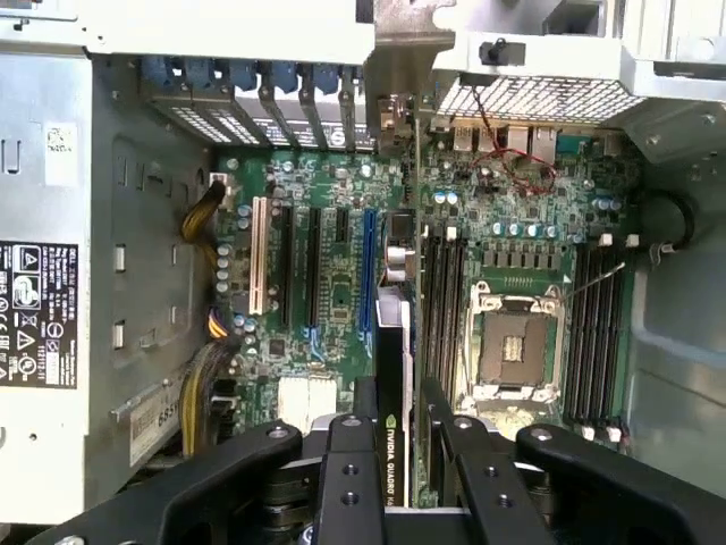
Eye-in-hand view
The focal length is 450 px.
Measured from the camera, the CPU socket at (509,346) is 13.6 inches away.
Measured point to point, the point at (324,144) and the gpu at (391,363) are 8.6 inches apart.
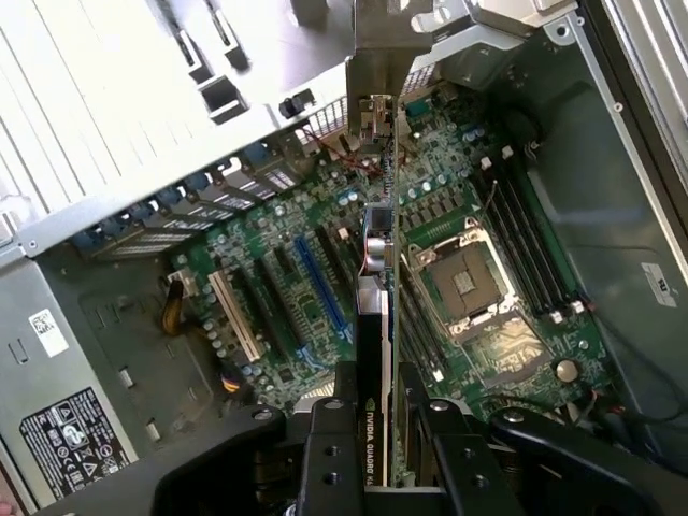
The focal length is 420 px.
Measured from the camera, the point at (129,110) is 15.8 inches away.
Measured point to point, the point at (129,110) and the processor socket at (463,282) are 13.9 inches apart.
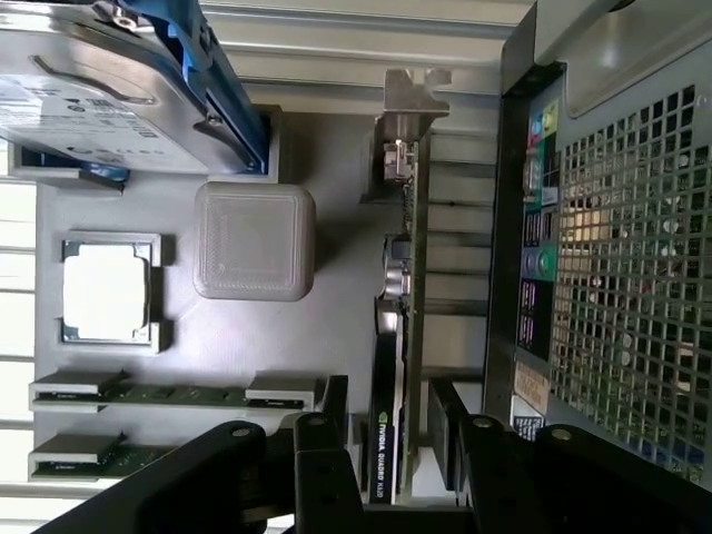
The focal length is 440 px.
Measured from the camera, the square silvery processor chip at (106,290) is 9.0 inches away.
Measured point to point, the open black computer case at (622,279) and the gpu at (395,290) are 3.2 inches apart.
